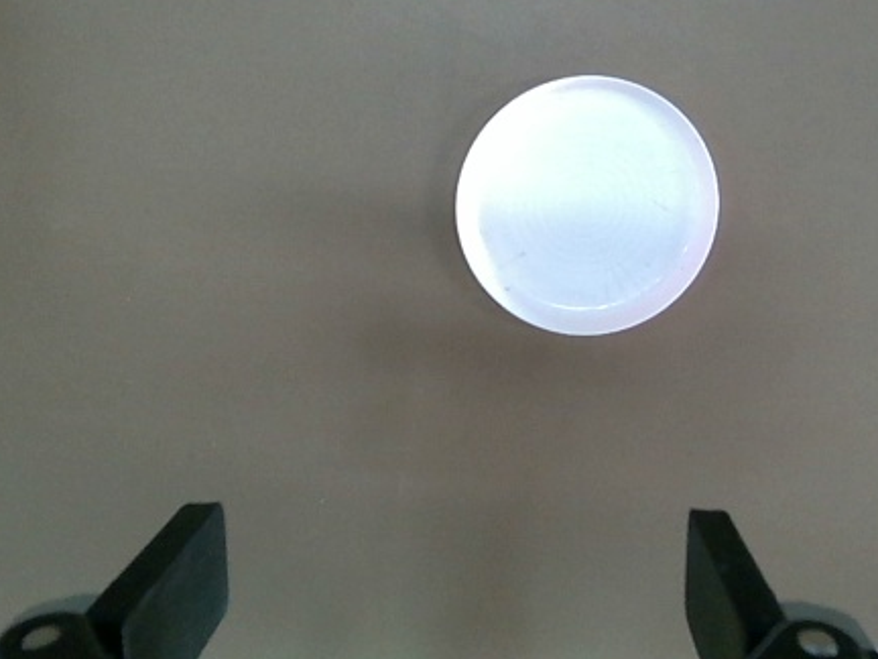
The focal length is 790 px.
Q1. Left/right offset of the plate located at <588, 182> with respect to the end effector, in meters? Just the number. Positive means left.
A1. -0.067

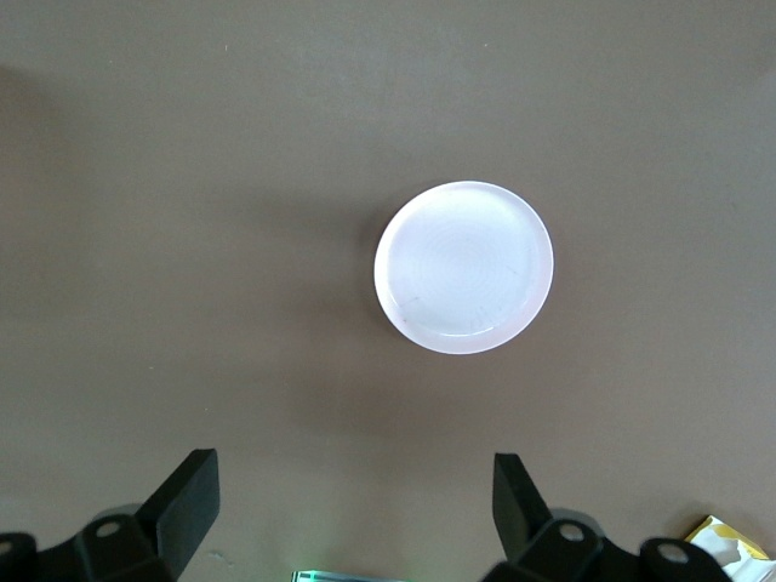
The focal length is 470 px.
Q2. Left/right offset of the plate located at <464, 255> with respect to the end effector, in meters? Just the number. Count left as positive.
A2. -0.091

